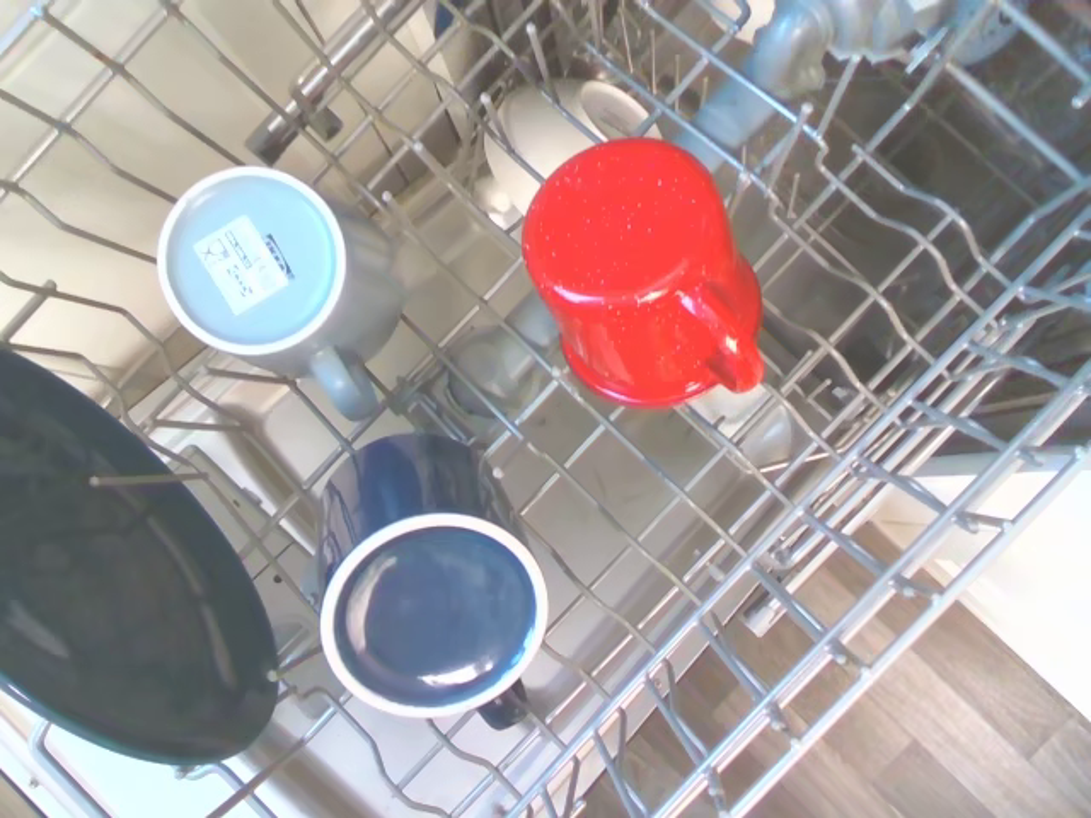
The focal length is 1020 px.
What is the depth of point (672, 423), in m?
0.761
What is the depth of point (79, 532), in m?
0.411
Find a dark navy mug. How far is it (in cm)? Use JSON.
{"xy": [427, 600], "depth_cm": 38.7}
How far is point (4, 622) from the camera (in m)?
0.343
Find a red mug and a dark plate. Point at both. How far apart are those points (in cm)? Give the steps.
Red mug: pixel (634, 268), depth ≈ 37.9 cm
Dark plate: pixel (103, 580), depth ≈ 40.3 cm
Offset across the image ≈ 23.8 cm
Depth offset = 40.3 - 37.9 = 2.4 cm
Straight-line distance = √(offset across the image² + depth offset²) = √(23.8² + 2.4²) = 23.9 cm
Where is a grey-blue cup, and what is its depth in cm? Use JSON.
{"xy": [259, 268], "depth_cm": 41.2}
